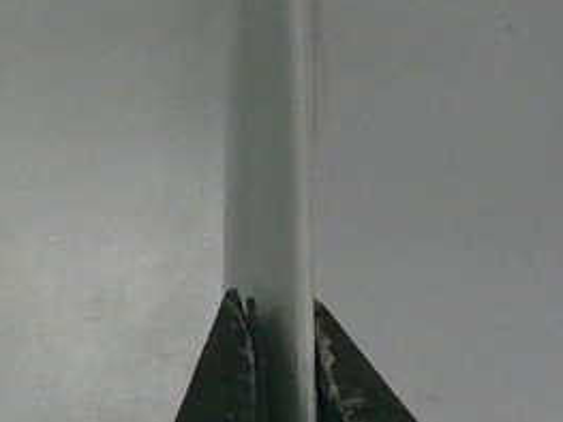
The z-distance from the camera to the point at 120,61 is 4.8 inches.
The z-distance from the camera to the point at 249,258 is 3.9 inches.
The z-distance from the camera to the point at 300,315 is 3.7 inches.
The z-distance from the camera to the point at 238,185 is 4.4 inches.
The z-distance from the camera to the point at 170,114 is 4.7 inches.
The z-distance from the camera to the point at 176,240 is 4.3 inches.
